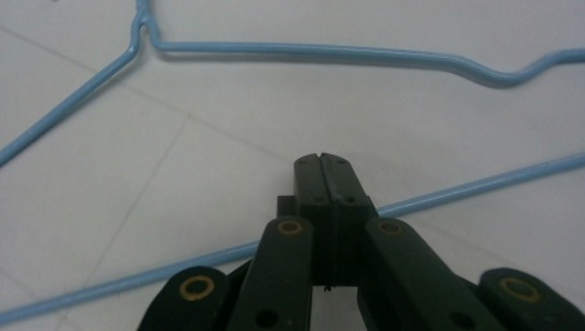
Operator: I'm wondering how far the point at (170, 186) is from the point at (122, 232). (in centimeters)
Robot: Just about 2.6 cm.
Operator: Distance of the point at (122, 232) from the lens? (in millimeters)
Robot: 120 mm.
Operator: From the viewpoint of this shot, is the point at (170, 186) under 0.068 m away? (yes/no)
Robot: no
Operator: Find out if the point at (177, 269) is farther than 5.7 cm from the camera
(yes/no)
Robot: yes
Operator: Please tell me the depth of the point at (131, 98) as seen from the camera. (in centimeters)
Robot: About 13.6 cm from the camera.
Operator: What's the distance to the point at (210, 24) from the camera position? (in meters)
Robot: I'd estimate 0.141 m.
